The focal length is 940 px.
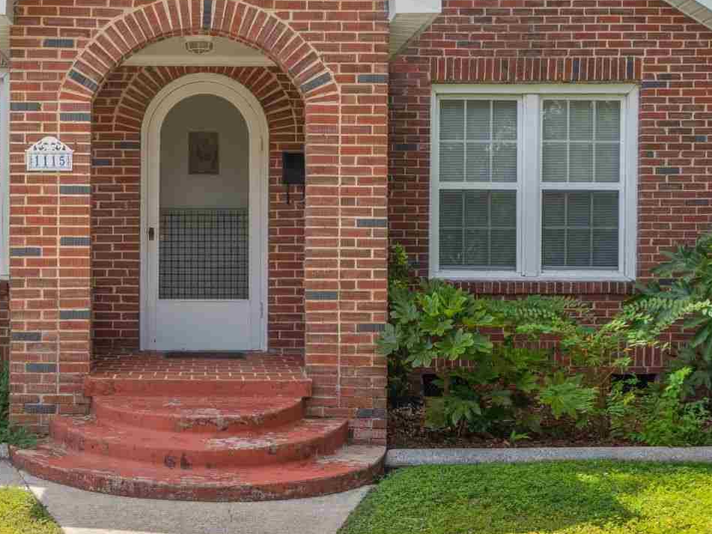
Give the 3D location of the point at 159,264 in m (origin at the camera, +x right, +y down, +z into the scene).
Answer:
(-1.82, -0.02, 8.57)

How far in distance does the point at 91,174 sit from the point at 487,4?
13.0 ft

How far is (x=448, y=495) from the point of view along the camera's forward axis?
18.8 ft

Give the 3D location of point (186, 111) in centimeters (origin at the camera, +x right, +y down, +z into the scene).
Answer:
(-159, -145, 867)

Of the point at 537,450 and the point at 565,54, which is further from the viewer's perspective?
the point at 565,54

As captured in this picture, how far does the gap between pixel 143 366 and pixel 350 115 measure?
258 cm

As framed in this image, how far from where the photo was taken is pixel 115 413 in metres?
6.47

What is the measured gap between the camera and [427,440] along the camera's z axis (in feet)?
24.0

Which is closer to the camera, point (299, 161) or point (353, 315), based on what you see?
point (353, 315)

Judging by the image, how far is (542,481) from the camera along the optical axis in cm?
610

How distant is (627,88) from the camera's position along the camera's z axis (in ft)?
29.5

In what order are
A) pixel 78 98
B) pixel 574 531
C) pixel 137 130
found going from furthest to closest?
pixel 137 130 → pixel 78 98 → pixel 574 531

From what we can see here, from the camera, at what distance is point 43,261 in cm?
649

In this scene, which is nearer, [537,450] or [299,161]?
[537,450]

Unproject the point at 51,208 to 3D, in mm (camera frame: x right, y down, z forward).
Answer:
(-2177, -419, 6494)

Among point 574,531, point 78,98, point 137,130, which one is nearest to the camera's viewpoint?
point 574,531

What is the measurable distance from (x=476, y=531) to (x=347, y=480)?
1.15m

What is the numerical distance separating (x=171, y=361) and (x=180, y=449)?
6.19 feet

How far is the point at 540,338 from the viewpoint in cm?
844

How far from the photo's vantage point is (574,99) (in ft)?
29.6

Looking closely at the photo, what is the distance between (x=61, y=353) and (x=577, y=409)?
3.72 metres

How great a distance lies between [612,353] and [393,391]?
1.77m

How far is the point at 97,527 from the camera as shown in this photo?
16.3 feet
